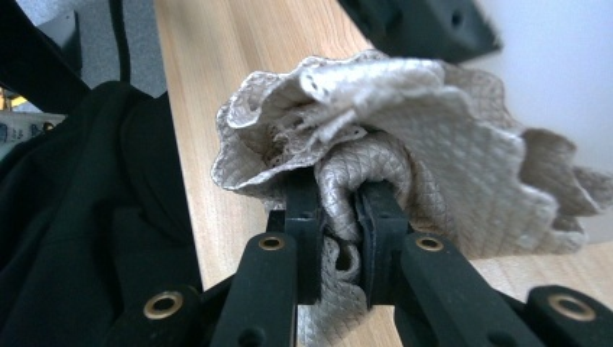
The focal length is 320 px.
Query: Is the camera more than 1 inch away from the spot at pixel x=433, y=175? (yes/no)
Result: yes
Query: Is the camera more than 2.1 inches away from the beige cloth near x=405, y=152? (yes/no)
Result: yes
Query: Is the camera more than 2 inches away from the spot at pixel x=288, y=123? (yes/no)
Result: yes
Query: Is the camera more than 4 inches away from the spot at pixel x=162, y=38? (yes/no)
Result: yes
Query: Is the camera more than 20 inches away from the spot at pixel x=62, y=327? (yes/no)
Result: no
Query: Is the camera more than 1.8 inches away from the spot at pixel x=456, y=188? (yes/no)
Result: yes
